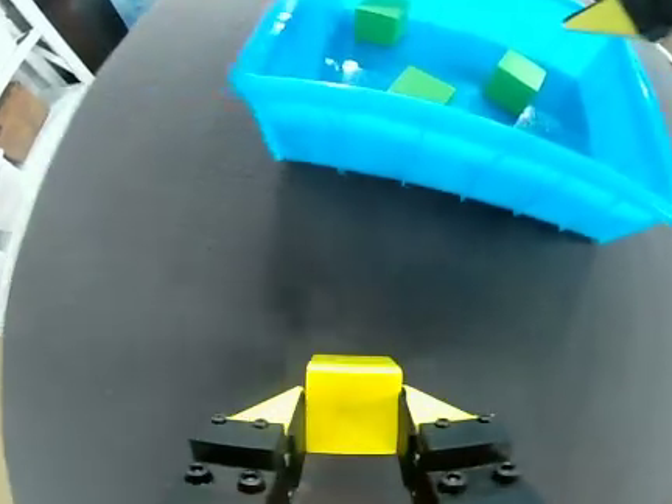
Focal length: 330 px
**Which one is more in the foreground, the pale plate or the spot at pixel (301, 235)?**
pale plate not visible

**Locate a yellow cube and estimate the distance from the camera (centimeters).**
(352, 383), 10.2 centimetres

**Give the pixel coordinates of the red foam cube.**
no red foam cube in this image

**In this picture, how far from the camera is the spot at pixel (450, 245)? Give it in centimeters.**
17.1 centimetres

**What's the distance from my viewpoint to the spot at pixel (329, 215)? Give it in centimeters.**
17.7 centimetres

